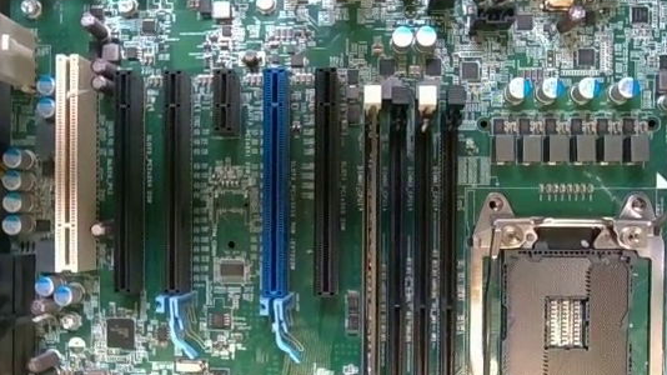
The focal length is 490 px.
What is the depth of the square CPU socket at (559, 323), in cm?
19.3
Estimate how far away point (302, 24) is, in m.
0.20
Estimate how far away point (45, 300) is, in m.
0.20
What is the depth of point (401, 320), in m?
0.20
